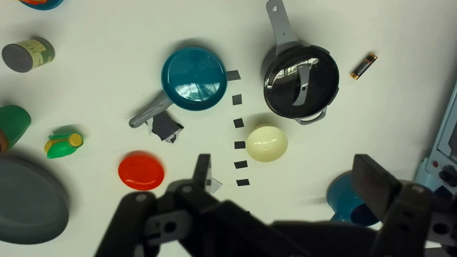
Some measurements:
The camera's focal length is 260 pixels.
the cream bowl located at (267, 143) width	0.082 m
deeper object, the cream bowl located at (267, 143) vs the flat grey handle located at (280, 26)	the cream bowl
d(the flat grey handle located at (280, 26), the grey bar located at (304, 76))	0.079 m
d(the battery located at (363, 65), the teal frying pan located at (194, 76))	0.298 m
